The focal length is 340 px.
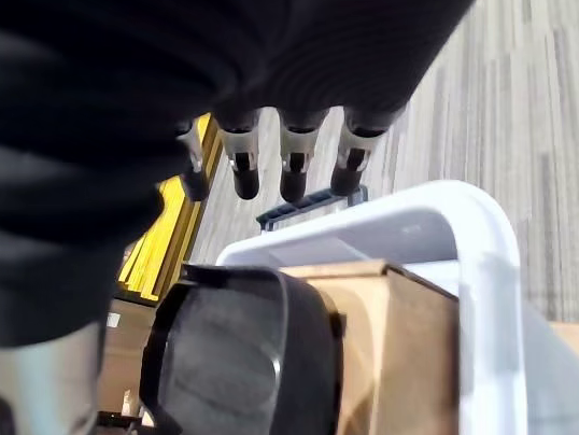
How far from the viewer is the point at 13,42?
41 mm

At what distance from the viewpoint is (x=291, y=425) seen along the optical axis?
0.481ft

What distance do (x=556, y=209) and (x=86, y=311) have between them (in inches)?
29.15

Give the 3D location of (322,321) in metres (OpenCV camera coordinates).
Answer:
(0.016, 0.053, 0.173)

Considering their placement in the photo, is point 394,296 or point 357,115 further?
point 394,296

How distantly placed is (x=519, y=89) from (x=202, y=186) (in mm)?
803

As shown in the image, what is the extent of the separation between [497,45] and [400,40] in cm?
92.2

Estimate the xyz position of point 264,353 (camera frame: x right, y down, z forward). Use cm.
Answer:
(-1.5, 7.8, 19.1)

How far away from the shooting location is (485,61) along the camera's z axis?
82.3 centimetres

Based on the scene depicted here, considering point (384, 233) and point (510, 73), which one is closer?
point (384, 233)

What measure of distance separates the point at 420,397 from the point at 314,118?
5.61 inches

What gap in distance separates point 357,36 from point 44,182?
0.208 ft

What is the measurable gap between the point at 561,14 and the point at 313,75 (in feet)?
3.01

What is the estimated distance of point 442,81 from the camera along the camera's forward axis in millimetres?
887

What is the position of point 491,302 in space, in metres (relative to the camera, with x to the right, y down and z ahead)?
(0.098, 0.042, 0.177)

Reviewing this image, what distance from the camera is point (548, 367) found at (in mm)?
314

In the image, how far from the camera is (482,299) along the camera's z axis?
17.8cm

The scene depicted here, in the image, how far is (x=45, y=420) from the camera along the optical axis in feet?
0.26

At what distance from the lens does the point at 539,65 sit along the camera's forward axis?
28.93 inches

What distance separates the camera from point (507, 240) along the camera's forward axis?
0.614ft

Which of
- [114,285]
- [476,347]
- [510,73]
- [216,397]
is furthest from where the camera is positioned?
[510,73]

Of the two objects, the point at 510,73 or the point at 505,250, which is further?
the point at 510,73

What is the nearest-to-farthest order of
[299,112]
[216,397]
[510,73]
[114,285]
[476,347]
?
[114,285] → [299,112] → [476,347] → [216,397] → [510,73]
